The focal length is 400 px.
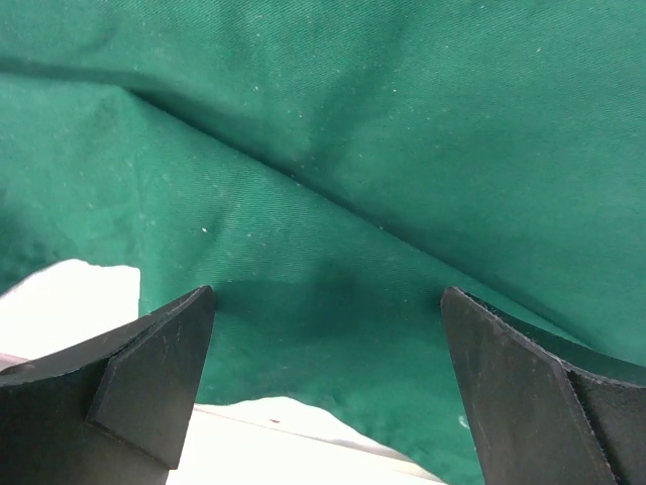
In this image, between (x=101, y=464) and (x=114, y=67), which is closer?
(x=101, y=464)

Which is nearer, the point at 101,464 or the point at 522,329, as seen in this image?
the point at 101,464

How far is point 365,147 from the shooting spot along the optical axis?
0.470 feet

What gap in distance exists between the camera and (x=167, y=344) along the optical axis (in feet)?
0.350

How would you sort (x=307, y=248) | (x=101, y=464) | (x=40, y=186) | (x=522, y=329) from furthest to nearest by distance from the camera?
1. (x=40, y=186)
2. (x=307, y=248)
3. (x=522, y=329)
4. (x=101, y=464)

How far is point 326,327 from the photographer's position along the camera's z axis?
165 millimetres

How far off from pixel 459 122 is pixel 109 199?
161 mm

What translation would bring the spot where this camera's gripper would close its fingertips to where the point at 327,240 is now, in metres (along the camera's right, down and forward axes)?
(0.000, -0.021, -0.004)

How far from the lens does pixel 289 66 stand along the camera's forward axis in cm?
13.5

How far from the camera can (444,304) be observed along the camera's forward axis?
0.147 meters

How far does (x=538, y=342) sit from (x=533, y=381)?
11 millimetres

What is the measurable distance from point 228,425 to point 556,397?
0.229 m

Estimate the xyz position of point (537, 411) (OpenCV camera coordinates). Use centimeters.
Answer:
(4.3, 3.4, 8.1)

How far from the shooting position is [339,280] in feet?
0.504

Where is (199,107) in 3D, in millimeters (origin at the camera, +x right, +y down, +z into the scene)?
(-51, -54, 152)

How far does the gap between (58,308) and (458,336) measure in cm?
26.3

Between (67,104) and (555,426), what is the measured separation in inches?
7.89

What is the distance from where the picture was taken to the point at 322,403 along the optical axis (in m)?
0.199

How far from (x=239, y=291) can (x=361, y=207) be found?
58 mm

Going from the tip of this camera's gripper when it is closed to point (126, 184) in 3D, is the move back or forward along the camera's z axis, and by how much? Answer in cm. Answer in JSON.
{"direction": "forward", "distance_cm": 3.1}

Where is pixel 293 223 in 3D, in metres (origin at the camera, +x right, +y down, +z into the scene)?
(-0.014, -0.009, 0.143)

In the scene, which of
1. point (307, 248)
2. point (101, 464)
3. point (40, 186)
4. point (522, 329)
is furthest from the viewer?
point (40, 186)

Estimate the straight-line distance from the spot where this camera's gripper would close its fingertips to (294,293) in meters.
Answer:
0.014

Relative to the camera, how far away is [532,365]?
8.3 cm

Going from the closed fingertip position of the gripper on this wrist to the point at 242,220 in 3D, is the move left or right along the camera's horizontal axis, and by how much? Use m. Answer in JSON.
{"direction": "left", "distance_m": 0.031}

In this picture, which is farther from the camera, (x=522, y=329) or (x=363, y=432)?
(x=363, y=432)

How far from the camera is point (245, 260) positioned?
0.150 metres
